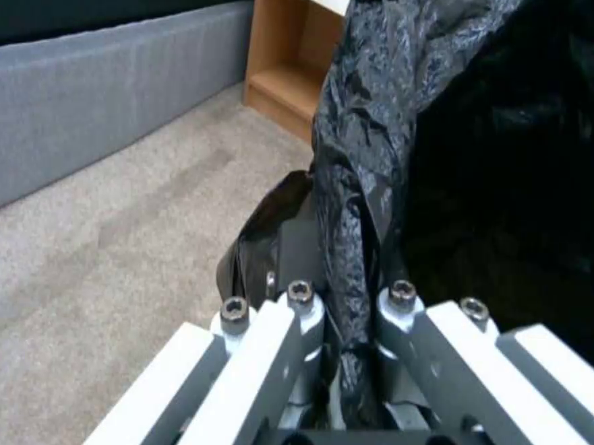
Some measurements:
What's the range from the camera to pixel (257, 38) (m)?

About 0.901 m

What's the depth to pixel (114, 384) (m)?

About 0.431 m

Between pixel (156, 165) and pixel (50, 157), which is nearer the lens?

Pixel (50, 157)

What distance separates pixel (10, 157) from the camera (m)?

About 0.520 m

